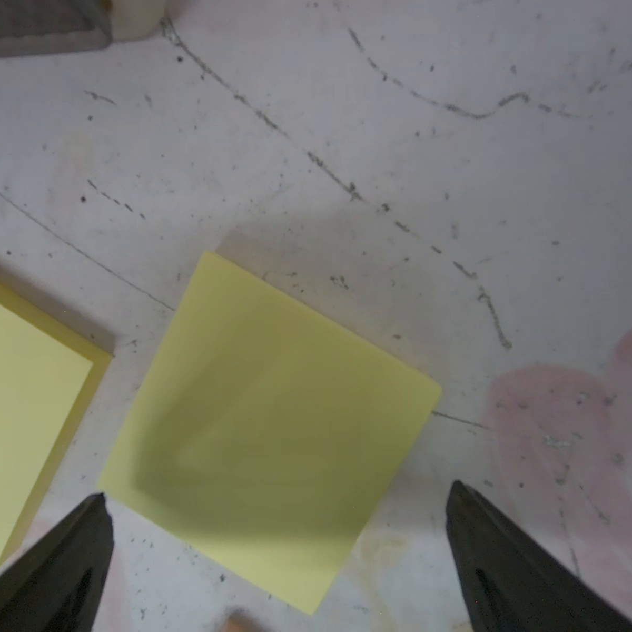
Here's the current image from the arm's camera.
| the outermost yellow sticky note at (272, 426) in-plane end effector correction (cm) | left 0.2 and up 1.2 |
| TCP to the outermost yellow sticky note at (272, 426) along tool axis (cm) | 1.7 |
